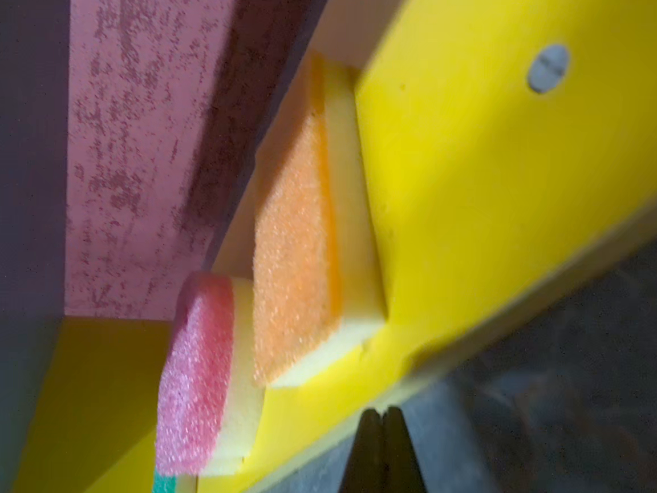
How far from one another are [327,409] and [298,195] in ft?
0.24

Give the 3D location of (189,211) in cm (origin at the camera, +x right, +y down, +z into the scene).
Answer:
(-17.9, -4.6, 52.9)

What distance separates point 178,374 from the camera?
219mm

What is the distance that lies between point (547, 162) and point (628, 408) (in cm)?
4.5

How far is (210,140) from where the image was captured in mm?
436

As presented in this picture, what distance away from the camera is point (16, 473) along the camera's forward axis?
366 mm

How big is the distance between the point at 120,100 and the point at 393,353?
0.38m

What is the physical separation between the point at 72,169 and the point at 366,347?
44.6 cm

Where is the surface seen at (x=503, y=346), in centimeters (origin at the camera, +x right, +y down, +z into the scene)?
(4.3, 2.2, 9.1)

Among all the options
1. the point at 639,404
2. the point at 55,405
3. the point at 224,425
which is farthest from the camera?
the point at 55,405

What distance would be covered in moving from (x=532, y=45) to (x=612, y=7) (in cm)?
1.8

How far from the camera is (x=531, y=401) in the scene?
0.271 feet

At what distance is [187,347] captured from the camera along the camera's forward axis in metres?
0.21

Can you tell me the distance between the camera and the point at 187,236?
57.1 centimetres

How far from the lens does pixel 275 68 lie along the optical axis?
14.61 inches

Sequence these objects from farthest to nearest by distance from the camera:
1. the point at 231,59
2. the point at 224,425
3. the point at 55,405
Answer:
the point at 55,405 > the point at 231,59 > the point at 224,425

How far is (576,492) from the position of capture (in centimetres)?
7.2

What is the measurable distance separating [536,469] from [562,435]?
0.033ft

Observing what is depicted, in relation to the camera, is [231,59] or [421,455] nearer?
[421,455]

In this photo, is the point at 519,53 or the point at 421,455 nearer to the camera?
the point at 519,53

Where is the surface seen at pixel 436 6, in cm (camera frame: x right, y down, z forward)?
(3.5, -7.3, 11.6)

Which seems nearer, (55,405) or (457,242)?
(457,242)

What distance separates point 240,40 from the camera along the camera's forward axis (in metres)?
0.35
